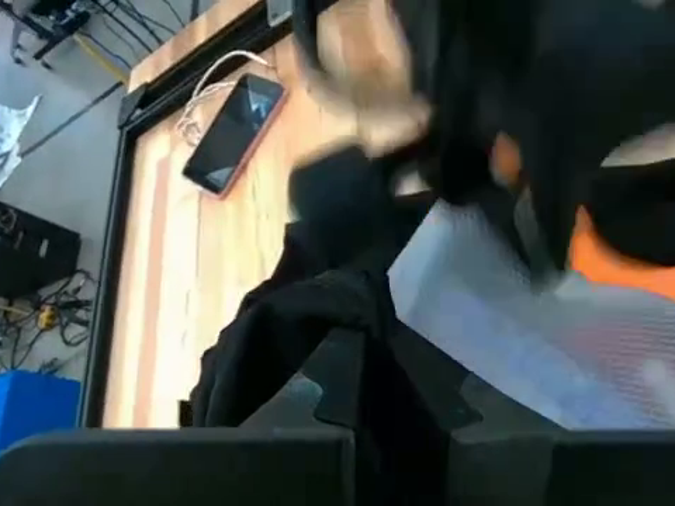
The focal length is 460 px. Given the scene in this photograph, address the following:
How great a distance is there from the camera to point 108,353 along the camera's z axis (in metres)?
0.534

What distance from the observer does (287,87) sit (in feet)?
1.753

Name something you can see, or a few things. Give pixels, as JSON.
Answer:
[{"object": "white cable", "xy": [218, 85]}]

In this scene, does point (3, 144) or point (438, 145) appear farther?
point (3, 144)

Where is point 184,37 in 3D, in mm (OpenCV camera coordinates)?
(-243, -343, 719)

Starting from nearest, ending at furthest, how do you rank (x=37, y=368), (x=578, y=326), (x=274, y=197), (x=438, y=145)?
(x=438, y=145)
(x=578, y=326)
(x=274, y=197)
(x=37, y=368)

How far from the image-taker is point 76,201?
8.367 ft

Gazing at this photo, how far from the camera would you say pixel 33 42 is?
3.607m

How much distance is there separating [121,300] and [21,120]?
146.36 inches

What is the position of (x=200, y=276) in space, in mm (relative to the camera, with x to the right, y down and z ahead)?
(-151, 26, 500)

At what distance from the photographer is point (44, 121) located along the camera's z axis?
3.282 metres

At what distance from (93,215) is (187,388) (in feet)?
7.496

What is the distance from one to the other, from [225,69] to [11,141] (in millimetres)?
3580

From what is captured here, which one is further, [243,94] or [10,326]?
[10,326]

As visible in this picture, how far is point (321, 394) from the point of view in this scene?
0.216 feet

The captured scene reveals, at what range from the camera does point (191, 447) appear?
0.034 m

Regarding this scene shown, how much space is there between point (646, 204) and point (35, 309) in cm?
280.1

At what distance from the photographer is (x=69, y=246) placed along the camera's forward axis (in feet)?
7.695
